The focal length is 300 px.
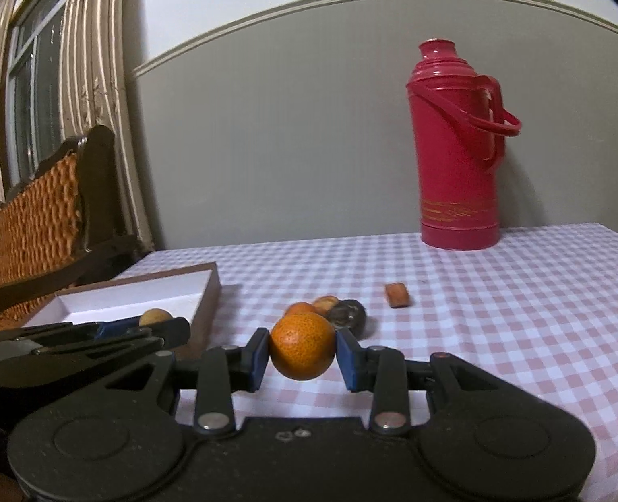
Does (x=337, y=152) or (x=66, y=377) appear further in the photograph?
(x=337, y=152)

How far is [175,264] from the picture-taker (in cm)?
59.8

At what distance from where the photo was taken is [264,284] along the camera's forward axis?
1.406 ft

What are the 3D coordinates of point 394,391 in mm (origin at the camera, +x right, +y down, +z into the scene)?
(22, 35, 69)

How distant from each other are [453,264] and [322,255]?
0.219 m

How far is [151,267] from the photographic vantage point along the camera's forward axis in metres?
0.602

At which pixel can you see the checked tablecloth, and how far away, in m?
[512,305], 0.267 m

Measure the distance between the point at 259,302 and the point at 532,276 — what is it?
0.362 metres

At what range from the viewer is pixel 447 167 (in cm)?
41.7

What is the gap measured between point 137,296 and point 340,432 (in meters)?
0.445

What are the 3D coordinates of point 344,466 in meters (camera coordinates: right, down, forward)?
(0.007, 0.038, 0.043)

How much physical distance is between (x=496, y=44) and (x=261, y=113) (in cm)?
54.2

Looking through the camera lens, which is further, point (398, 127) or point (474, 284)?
point (398, 127)

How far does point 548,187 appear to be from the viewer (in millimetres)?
475

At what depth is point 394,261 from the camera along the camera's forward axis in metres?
0.440

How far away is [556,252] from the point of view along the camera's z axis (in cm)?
36.3

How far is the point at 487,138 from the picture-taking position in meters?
0.377

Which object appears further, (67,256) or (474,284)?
(67,256)
